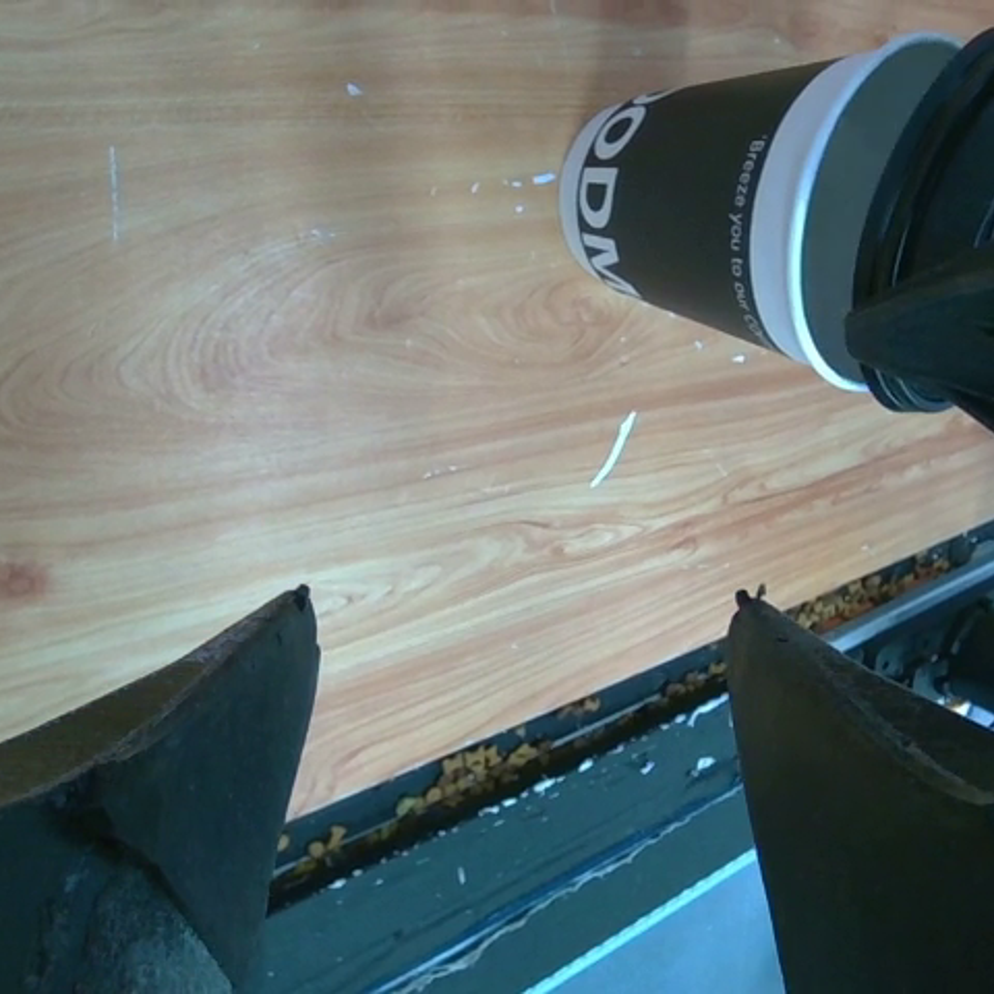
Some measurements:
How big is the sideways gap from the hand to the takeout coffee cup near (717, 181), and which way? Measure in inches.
right by 2.0 inches
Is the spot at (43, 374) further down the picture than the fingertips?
no
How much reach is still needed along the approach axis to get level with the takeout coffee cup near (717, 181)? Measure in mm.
~132 millimetres
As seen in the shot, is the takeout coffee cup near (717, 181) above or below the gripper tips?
above
